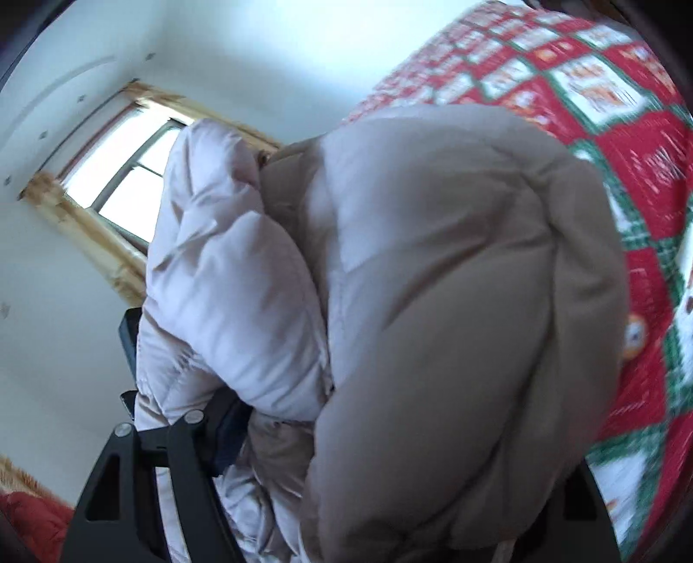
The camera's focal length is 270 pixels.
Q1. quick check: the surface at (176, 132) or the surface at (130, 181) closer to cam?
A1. The surface at (130, 181)

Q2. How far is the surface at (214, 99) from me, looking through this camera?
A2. 1.89 m

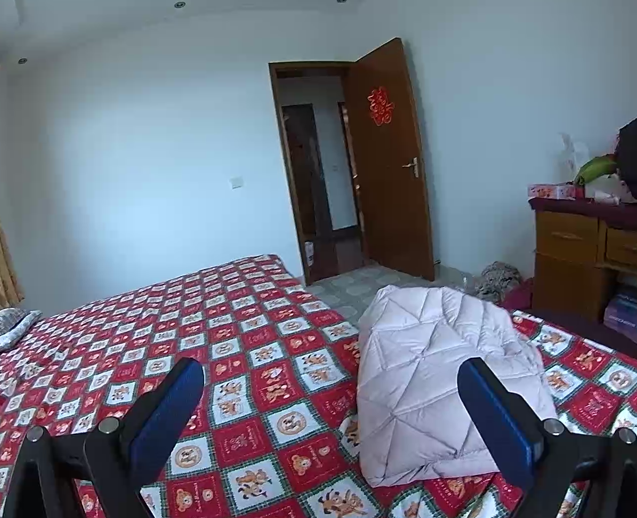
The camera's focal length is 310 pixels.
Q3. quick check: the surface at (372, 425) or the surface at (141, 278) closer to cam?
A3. The surface at (372, 425)

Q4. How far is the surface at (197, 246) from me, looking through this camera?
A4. 2.38 m

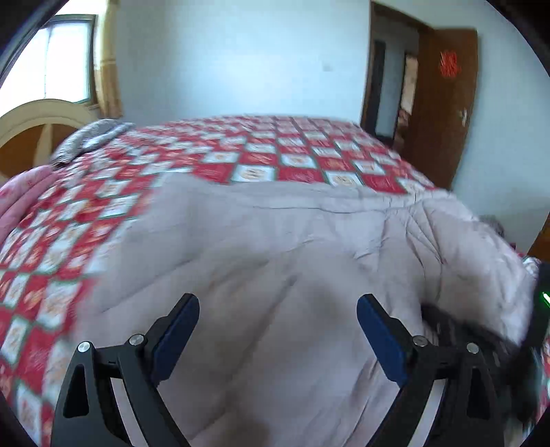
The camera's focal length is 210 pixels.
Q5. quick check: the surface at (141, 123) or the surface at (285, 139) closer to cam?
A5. The surface at (285, 139)

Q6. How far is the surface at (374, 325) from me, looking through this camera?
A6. 0.08 m

